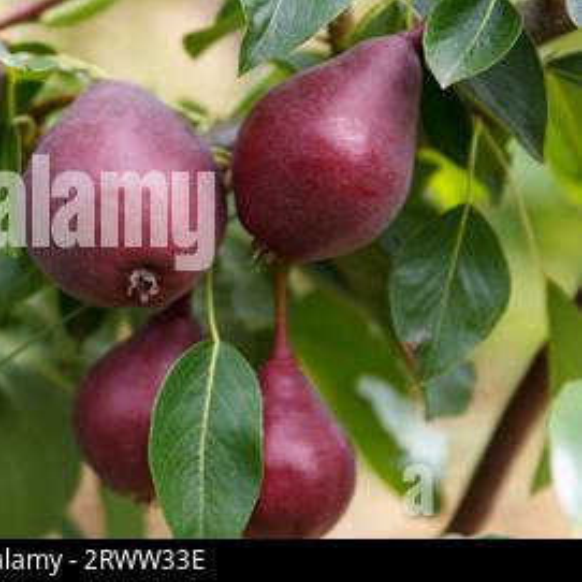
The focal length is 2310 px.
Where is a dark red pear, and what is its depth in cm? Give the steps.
Pixel: (331, 153)
Endpoints: (267, 250), (411, 35)
Size in the image = √((411 - 267)² + (250 - 35)²) = 259 px
True size ≈ 8.1 cm
Depth = focal length · true size / size in the image = 2310 · 8.1 / 259 = 72.2 cm
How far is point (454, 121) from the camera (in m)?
0.79
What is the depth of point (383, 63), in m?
0.74
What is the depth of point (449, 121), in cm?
79.5
